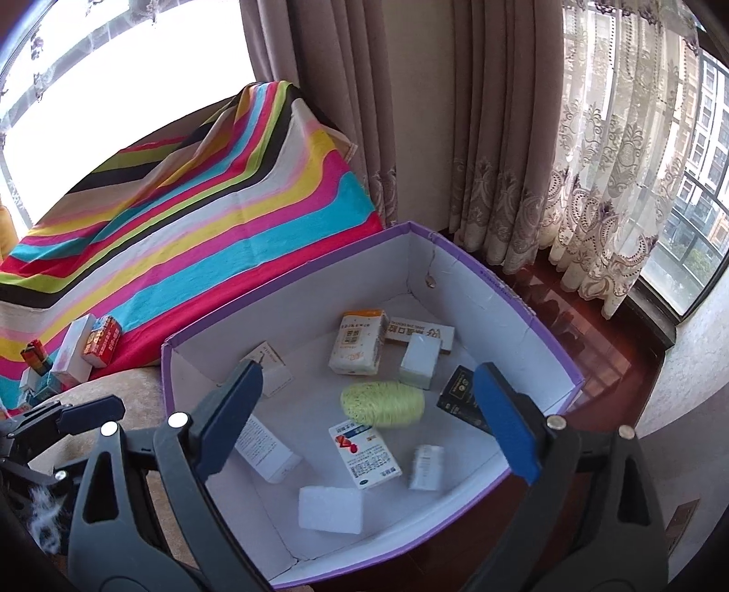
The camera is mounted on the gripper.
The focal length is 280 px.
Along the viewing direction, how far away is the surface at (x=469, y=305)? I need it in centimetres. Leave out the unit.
27.8

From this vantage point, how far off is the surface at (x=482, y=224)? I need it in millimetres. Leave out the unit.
909

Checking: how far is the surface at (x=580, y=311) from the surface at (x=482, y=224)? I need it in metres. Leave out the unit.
0.495

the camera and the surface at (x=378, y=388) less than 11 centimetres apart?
nope

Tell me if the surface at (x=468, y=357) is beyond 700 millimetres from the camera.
nope

